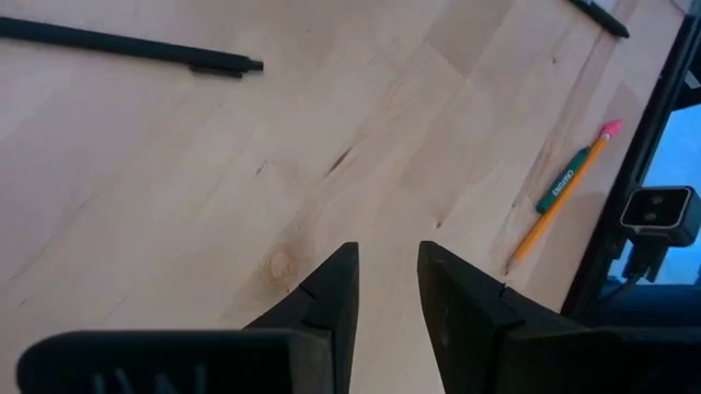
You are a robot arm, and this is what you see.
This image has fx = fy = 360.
How far is the green crayon at [556, 188] from where the picture was taken in cm? Answer: 30.5 centimetres
Judging from the image, how far is the spot at [593, 229] from the green crayon at [556, 188] in cm? Answer: 6.3 centimetres
From where this photo was taken, how far away is the spot at [593, 229] in cm? Answer: 32.6 centimetres
depth of the spot at [70, 302]
[cm] Answer: 17.9 centimetres
i need the depth for the spot at [508, 112]
[cm] Answer: 29.8 centimetres
